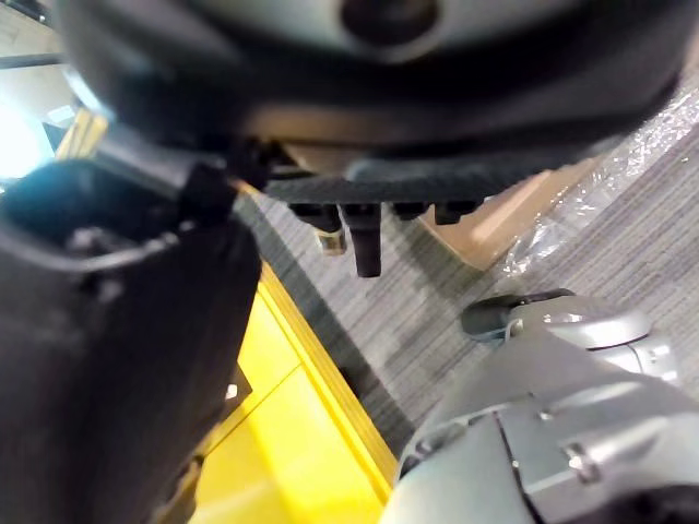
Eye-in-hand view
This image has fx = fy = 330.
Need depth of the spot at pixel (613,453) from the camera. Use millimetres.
79 mm.
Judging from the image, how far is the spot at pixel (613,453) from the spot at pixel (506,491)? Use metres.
0.027 m.
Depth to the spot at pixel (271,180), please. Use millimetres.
64 mm.
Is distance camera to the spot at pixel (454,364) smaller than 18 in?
No.
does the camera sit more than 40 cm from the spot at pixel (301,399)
Yes.
